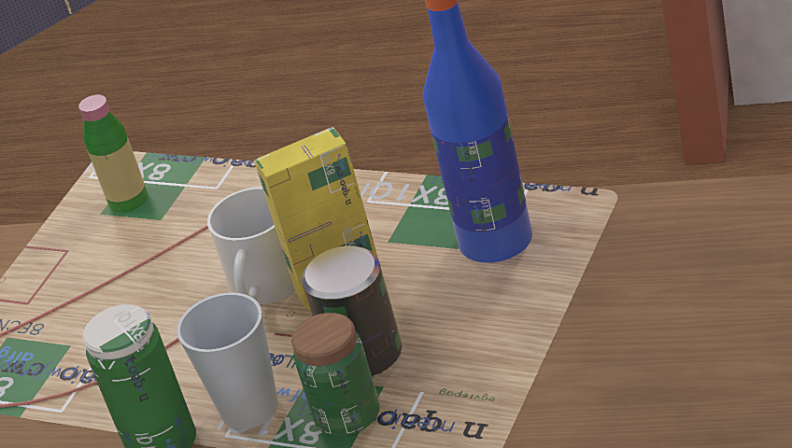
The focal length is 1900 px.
End to end, the bottle at pixel column 112, row 156 spans about 0.14 m.
The real width of the bottle at pixel column 112, row 156 is roughly 0.04 m.
Of the bottle at pixel column 112, row 156 and the jar at pixel column 137, row 379, the camera is closer to the jar.
A straight line from the box at pixel column 314, row 201 to the jar at pixel column 137, row 379 would be 0.26 m long.
In this image, the depth of the box is roughly 1.82 m.
